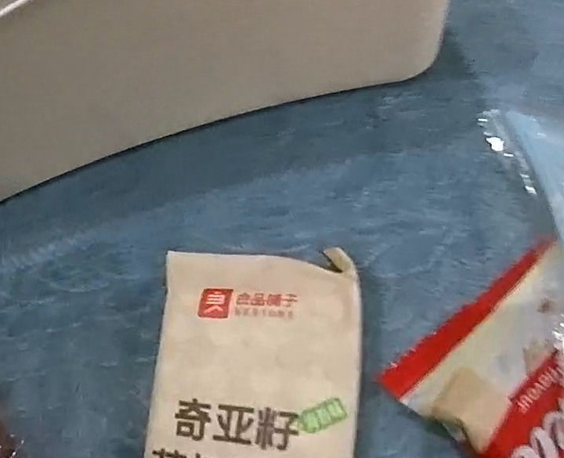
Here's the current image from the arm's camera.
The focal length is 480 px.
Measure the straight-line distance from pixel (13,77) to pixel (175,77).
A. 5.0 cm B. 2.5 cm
A
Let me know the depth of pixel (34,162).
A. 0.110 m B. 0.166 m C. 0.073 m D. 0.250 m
B
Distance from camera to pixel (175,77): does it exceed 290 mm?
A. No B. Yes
A
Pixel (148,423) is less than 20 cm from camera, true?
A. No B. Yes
B
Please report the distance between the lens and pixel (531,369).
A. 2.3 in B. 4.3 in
B
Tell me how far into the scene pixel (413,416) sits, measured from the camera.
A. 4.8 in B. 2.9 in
A
